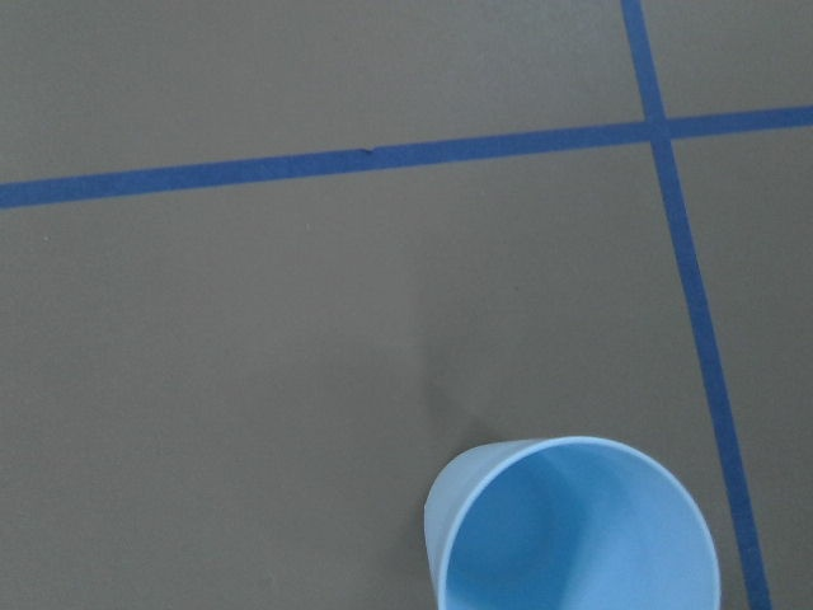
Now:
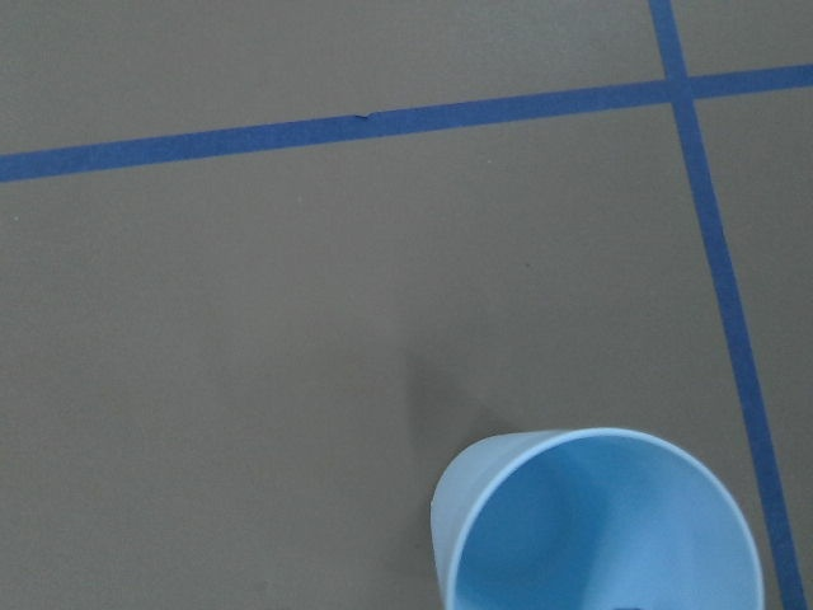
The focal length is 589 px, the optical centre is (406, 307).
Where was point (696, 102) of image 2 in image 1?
[673, 142]
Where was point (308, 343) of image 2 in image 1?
[314, 358]
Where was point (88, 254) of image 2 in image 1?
[112, 273]
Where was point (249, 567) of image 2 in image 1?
[256, 565]
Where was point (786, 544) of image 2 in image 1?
[753, 550]
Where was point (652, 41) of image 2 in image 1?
[633, 85]
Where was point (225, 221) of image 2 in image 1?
[240, 244]
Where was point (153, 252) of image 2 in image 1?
[172, 271]
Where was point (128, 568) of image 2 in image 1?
[144, 565]
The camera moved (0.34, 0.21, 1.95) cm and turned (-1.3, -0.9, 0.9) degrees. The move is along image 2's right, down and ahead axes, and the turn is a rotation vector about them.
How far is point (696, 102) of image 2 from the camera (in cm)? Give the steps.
Match in image 1: (673, 142)
Lens distortion: small
With the camera's turn undone = (673, 142) rotated by (1.3, 0.9, -0.9) degrees = (683, 122)
Parallax in y = 122 - 102 = 20 px
Pixels from centre = 122 - 307 = -185 px
Depth = (focal length × move down - pixels from centre × move ahead) / parallax = (589 × 0.21 - (-185) × 1.95) / 20 = (123.69 - (-360.75)) / 20 = 484.44 / 20 = 24.2 cm
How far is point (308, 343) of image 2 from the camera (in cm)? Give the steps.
Match in image 1: (314, 358)
Lens distortion: small
With the camera's turn undone = (314, 358) rotated by (1.3, 0.9, -0.9) degrees = (324, 346)
Parallax in x = 324 - 308 = 16 px
Pixels from centre = 324 - 406 = -82 px
Depth = (focal length × move right - pixels from centre × move ahead) / parallax = (589 × 0.34 - (-82) × 1.95) / 16 = (200.26 - (-159.9)) / 16 = 360.16 / 16 = 22.5 cm
